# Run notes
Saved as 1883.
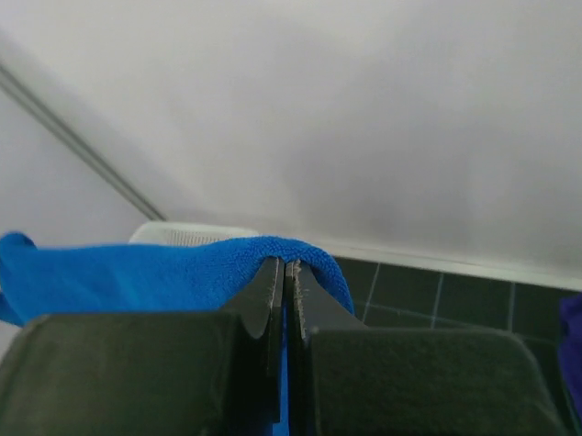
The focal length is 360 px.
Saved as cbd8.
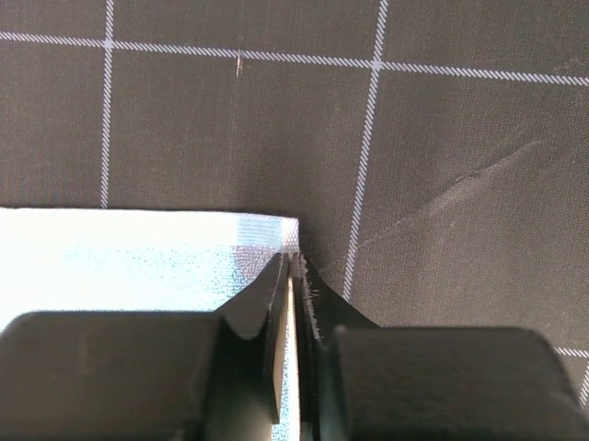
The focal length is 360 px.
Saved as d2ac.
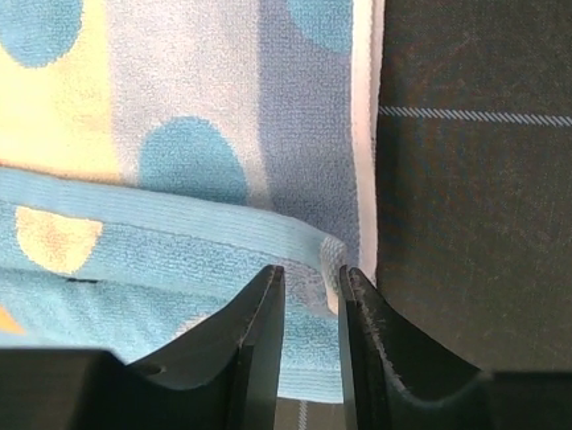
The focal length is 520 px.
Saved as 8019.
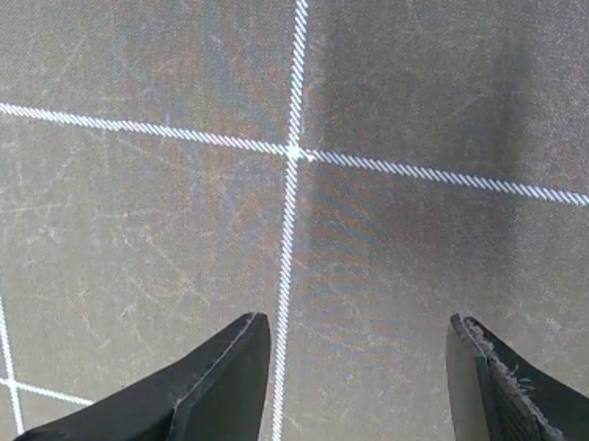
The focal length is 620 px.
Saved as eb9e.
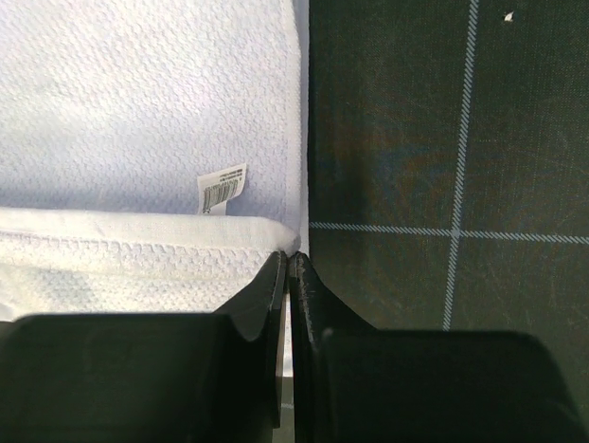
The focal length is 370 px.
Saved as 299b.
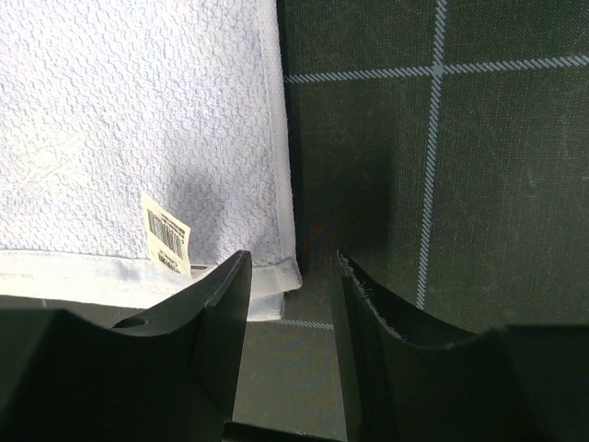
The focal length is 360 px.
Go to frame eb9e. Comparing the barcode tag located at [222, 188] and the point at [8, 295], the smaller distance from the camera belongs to the barcode tag located at [222, 188].
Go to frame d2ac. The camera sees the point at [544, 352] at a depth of 17.5 cm.
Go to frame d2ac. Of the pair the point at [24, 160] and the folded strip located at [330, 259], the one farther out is the point at [24, 160].
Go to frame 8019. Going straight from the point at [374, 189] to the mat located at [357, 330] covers 4.6 cm.
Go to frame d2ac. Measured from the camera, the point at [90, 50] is 20.0 cm away.
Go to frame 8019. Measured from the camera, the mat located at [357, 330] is 18.9 cm away.
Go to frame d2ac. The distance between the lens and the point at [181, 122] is 19.4 cm.
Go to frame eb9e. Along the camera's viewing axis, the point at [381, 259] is 18.1 cm out.
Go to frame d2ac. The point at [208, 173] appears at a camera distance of 19.5 cm.
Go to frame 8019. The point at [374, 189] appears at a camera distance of 17.2 cm.
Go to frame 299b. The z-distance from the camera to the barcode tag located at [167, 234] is 15.5 cm.
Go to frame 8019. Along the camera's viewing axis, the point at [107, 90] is 19.0 cm out.
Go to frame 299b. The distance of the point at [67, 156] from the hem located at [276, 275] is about 11.4 cm.
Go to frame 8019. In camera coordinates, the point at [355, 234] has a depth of 17.9 cm.
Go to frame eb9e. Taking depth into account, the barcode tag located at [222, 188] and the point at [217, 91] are 4.6 cm apart.
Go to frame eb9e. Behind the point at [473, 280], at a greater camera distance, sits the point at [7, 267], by 4.8 cm.
